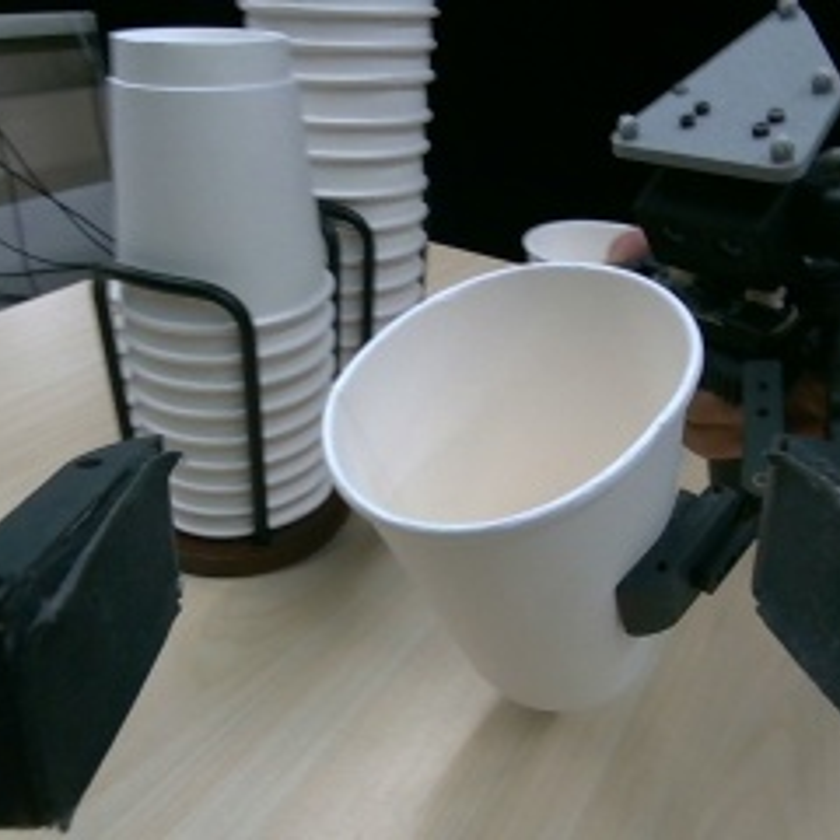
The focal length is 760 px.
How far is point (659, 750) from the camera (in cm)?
25.2
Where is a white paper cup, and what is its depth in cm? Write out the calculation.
Pixel: (512, 397)
Edges: (466, 656), (534, 267)
Size in the image = sqrt((534 - 466)^2 + (656 - 267)^2) = 395 px
Real size ≈ 10.8 cm
Distance = focal length * real size / size in the image = 760 * 10.8 / 395 = 20.8 cm
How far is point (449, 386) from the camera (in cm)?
21.7
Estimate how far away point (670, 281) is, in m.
0.242
